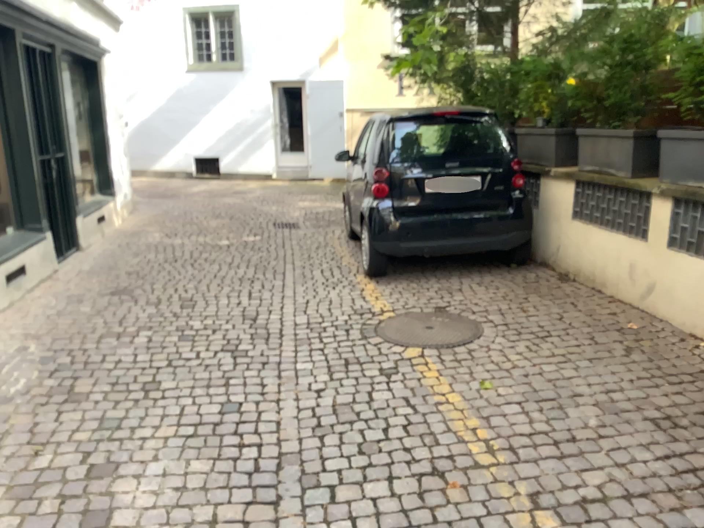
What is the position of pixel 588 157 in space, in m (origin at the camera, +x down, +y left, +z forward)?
(-0.89, -2.00, 4.75)

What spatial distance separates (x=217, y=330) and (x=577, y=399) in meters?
2.31

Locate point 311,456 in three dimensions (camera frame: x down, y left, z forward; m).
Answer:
(0.83, 0.15, 2.47)

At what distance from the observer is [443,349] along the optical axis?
3547 millimetres

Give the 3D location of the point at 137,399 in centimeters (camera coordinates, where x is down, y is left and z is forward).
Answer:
(69, 107, 295)

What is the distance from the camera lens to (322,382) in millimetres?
3170

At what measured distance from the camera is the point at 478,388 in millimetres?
3027

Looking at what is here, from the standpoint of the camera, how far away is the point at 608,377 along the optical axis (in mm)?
3070

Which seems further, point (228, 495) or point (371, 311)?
point (371, 311)

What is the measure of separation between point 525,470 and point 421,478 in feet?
1.39

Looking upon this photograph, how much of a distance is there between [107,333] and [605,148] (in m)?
3.96

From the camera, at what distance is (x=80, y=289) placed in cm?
485

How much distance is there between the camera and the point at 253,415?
2.82m

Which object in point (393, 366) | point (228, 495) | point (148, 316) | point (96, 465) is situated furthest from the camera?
point (148, 316)

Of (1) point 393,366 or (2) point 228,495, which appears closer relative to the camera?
(2) point 228,495

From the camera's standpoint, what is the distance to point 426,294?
4.63 metres

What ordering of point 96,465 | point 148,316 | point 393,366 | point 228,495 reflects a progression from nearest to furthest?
point 228,495
point 96,465
point 393,366
point 148,316

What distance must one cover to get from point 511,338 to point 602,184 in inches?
66.4

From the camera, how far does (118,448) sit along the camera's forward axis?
2502mm

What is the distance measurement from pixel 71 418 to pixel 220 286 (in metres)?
2.29

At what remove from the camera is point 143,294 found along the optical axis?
4.69 m

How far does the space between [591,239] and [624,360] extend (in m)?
1.66

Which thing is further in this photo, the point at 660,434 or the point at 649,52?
the point at 649,52
